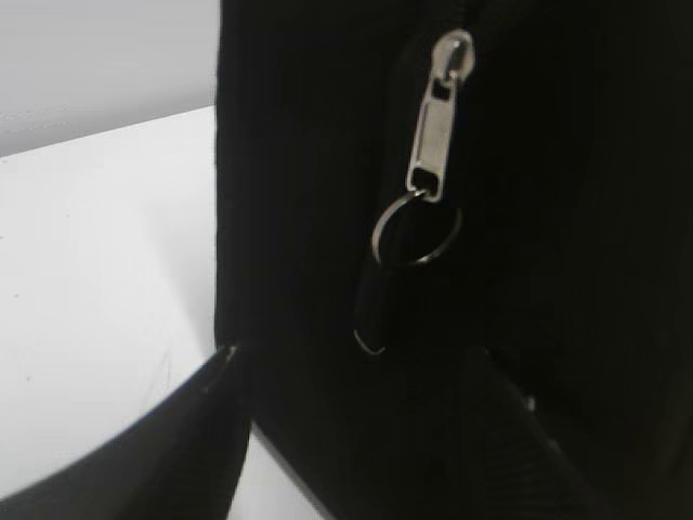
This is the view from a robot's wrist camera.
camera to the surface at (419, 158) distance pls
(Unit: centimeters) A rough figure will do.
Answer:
11 cm.
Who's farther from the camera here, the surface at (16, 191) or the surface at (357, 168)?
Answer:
The surface at (16, 191).
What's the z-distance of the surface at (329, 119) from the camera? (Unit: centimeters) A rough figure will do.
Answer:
12 cm.
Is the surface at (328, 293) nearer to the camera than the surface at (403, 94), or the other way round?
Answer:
The surface at (403, 94).
